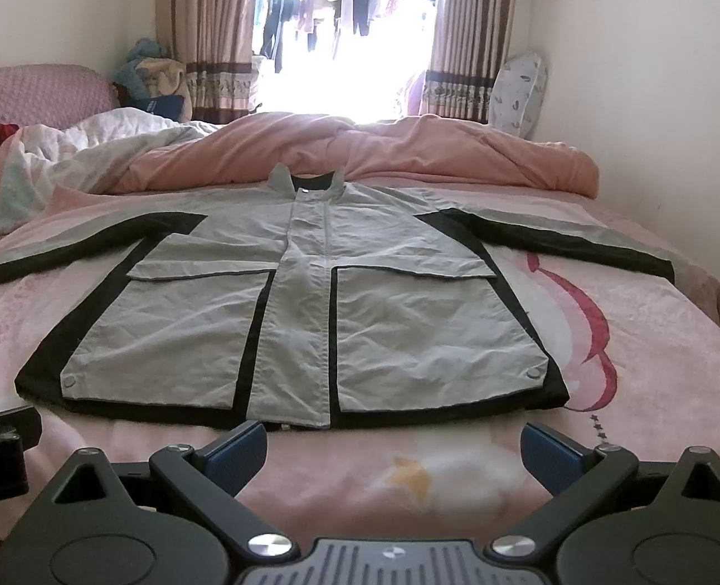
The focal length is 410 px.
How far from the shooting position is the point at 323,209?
2.015ft

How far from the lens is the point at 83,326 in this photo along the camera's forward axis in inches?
14.39

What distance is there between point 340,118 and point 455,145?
1.105 feet

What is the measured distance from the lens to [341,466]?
8.64 inches

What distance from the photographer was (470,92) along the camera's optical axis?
256.1cm

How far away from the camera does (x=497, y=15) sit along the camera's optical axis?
2.290 m

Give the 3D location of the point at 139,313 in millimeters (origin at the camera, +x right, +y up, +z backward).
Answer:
(-227, -18, -384)

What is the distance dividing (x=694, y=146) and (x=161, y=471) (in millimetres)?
1783

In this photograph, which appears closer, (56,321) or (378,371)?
(378,371)

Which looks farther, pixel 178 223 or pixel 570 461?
pixel 178 223

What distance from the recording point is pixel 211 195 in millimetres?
766

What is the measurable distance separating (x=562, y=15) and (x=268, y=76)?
2.112 m

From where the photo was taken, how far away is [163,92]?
229.2cm

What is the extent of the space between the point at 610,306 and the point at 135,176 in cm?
108.7

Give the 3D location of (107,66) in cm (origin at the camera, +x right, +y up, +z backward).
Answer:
(-171.3, 152.9, -208.4)

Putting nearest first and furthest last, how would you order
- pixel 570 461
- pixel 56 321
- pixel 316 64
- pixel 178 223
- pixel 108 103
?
pixel 570 461, pixel 56 321, pixel 178 223, pixel 108 103, pixel 316 64

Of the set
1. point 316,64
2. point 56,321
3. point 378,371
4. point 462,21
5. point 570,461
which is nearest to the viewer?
point 570,461

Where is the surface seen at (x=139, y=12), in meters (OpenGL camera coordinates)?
(-1.655, 2.059, -2.190)

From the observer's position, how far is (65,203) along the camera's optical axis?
80.9 centimetres

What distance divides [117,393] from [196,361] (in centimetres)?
7.3

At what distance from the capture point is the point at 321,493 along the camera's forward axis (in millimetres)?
202

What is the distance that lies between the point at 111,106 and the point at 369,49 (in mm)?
2147

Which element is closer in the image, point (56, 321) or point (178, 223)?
point (56, 321)
